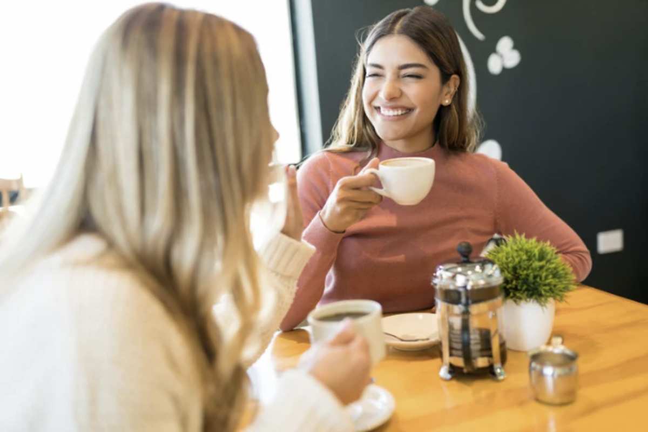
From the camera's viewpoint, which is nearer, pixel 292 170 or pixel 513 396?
pixel 513 396

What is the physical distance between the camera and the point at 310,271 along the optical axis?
1528mm

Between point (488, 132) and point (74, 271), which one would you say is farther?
point (488, 132)

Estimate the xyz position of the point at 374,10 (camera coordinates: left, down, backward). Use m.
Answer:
(-0.21, -0.84, -2.64)

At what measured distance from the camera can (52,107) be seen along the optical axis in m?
2.47

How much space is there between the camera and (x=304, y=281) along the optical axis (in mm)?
1532

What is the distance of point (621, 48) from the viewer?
10.5 feet

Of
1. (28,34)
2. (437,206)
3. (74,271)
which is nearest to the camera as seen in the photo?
(74,271)

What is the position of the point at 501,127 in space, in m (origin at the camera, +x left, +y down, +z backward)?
(-0.81, -0.40, -2.98)

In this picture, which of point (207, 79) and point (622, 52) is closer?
point (207, 79)

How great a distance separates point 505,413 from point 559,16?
249 centimetres

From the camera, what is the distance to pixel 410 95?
5.55ft

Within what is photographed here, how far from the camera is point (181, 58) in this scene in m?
0.77

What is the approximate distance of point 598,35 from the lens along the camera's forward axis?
10.2 ft

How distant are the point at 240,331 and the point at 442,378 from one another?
1.53 ft

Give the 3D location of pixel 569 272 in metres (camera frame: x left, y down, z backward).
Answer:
(-0.47, 0.11, -1.24)

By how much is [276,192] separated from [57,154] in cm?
102

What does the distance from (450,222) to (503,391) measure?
70 cm

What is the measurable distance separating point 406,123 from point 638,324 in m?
0.74

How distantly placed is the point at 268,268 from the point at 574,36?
241 cm

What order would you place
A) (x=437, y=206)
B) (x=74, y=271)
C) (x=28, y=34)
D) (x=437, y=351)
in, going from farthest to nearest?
1. (x=28, y=34)
2. (x=437, y=206)
3. (x=437, y=351)
4. (x=74, y=271)

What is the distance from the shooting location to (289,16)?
2.73 metres

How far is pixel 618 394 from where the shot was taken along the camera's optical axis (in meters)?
1.03
